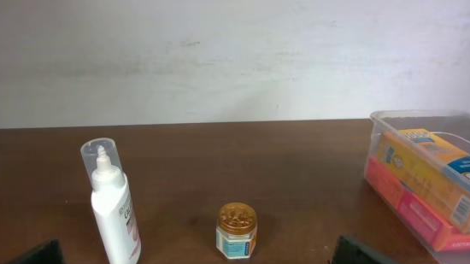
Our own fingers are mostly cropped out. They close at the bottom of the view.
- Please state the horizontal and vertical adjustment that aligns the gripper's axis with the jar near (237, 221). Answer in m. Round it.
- Right: 0.04 metres and down: 0.11 metres.
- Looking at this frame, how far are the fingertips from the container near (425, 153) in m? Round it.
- 0.32 metres.
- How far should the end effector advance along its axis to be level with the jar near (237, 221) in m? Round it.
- 0.15 metres.
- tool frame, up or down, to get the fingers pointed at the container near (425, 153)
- Down.
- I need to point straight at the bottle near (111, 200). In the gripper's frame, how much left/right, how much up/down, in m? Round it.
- Left: 0.08 metres and down: 0.07 metres.
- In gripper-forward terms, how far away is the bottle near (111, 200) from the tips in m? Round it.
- 0.13 metres.
